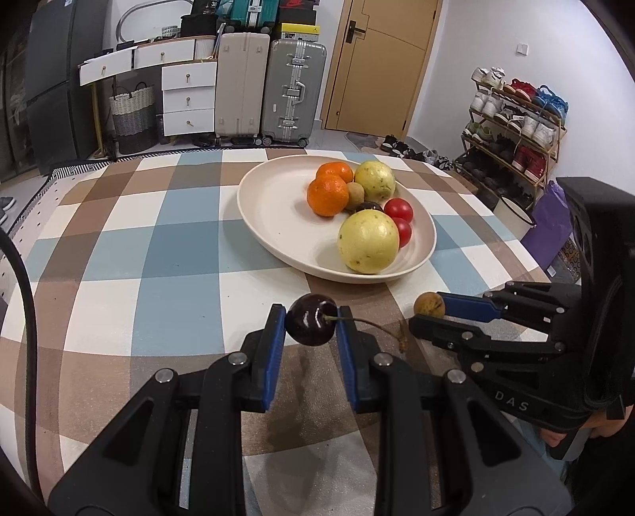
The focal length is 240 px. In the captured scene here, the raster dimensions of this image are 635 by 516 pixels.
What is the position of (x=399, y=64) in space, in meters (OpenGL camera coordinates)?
(1.052, 2.185, -2.132)

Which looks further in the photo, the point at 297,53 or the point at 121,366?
the point at 297,53

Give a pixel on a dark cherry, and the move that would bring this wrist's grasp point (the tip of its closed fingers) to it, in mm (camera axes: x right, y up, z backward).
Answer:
[310,330], offset (0, -7, 9)

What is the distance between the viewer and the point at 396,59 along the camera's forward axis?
6.848ft

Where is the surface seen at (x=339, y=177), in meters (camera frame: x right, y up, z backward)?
(0.034, 0.084, -0.278)

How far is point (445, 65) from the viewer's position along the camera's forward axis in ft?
6.435

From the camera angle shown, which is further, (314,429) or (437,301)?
(437,301)

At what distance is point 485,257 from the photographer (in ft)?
1.003

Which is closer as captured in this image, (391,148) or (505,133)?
(505,133)

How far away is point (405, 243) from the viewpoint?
256 mm

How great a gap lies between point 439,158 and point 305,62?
1.546 metres

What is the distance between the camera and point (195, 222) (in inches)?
9.97

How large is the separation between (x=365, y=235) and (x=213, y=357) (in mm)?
155

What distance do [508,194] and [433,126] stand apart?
5.158 ft

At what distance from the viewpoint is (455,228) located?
34.5 centimetres

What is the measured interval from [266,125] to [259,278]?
81.09 inches

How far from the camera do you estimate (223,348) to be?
0.532 ft

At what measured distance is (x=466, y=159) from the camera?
1.750 metres

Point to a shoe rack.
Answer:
(516, 131)
